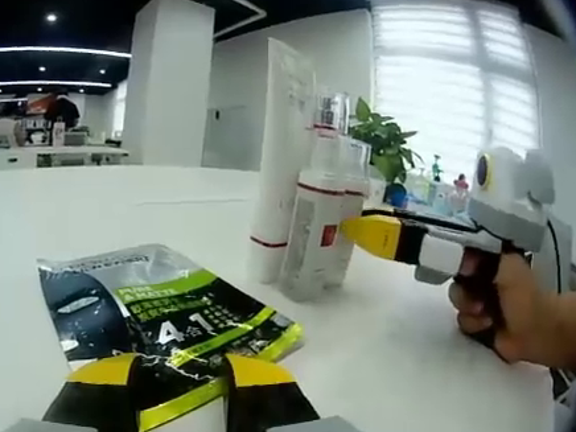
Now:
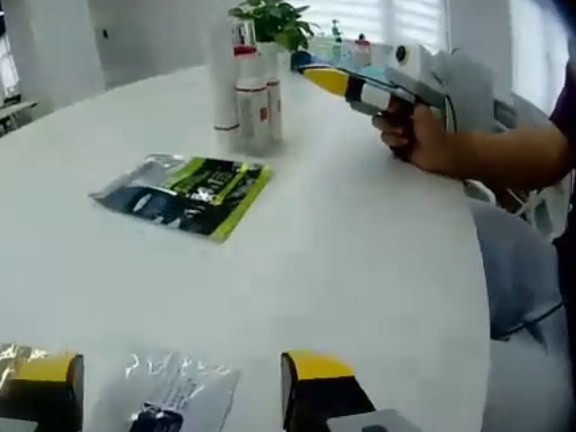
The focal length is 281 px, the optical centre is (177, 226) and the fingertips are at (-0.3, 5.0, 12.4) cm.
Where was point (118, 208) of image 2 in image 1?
[49, 297]
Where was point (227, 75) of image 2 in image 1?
[290, 159]
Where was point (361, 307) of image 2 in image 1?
out of view
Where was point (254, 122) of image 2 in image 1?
[308, 245]
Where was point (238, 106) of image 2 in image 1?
[293, 212]
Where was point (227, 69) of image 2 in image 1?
[292, 149]
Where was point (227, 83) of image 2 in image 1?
[287, 171]
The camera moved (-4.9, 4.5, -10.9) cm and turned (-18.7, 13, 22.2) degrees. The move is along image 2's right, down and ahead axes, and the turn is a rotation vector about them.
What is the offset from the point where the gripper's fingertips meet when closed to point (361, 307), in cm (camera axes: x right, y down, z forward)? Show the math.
In image 1: out of view, so can't triangulate
Depth ≈ 13.3 cm
Right of the camera ≈ 10.8 cm
Down from the camera ≈ 4.7 cm
Offset = (right, down, depth) − fingertips = (10.8, 4.7, 13.3) − (-0.3, 5.0, 12.4) = (11.1, -0.3, 0.9) cm
Would closing now pinch that exact spot? no
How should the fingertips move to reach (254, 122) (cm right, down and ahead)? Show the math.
In image 1: (308, 245)
Lens distortion: small
With the camera's turn undone = (308, 245) rotated by (18.7, -13, -22.2) degrees = (223, 117)
Shift in x = 223 − 254 = -31 px
Pixels from centre = 223 − 177 = 46 px
Depth = (focal length × move right − pixels from centre × move ahead) / shift = (281 × (-4.9) − 46 × (-10.9)) / (-31) = (-1376.9 − (-501.4)) / (-31) = -875.5 / (-31) = 28.2 cm
Right of the camera ≈ 8.4 cm
Down from the camera ≈ -11.3 cm
Offset = (right, down, depth) − fingertips = (8.4, -11.3, 28.2) − (-0.3, 5.0, 12.4) = (8.7, -16.3, 15.8) cm
Would closing now pinch that exact spot? no
